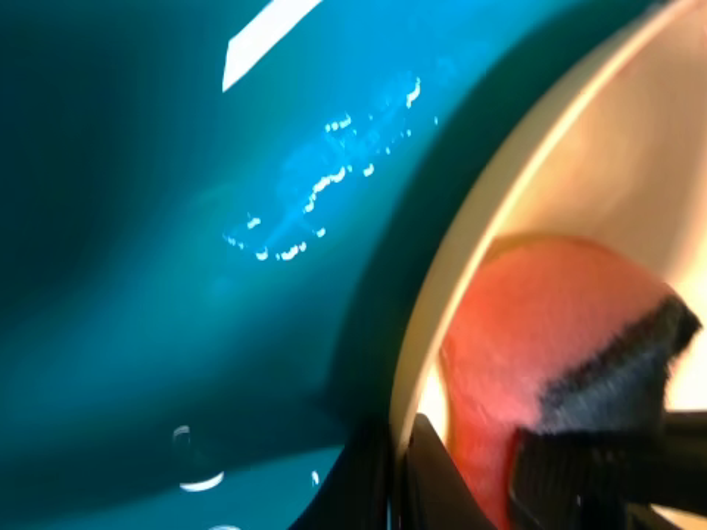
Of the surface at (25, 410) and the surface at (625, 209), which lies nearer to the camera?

surface at (25, 410)

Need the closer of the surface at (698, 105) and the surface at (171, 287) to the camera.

surface at (171, 287)

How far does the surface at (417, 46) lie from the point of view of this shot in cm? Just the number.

7.5

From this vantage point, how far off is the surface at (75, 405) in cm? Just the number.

7.4

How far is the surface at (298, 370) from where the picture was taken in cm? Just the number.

8.6

